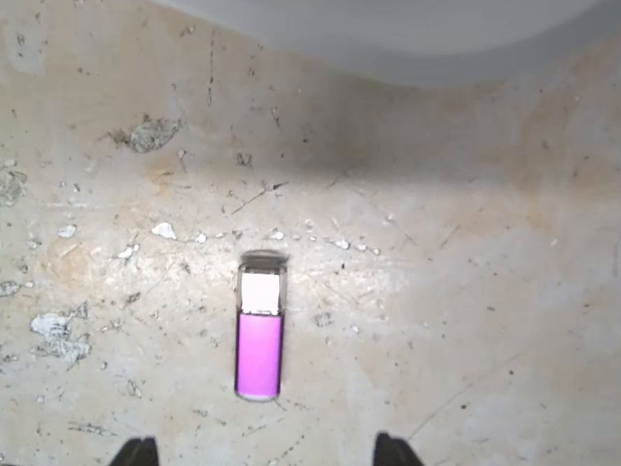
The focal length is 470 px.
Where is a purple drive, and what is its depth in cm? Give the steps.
Position in the image: (260, 266)
Endpoints: (257, 400), (262, 252)
Size in the image = √((262 − 257)² + (400 − 252)²) = 148 px
Physical size ≈ 5.1 cm
Distance from the camera = focal length × physical size / size in the image = 470 × 5.1 / 148 = 16.2 cm
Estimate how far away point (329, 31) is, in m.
0.14
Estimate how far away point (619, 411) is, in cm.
17.4
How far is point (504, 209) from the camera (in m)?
0.15
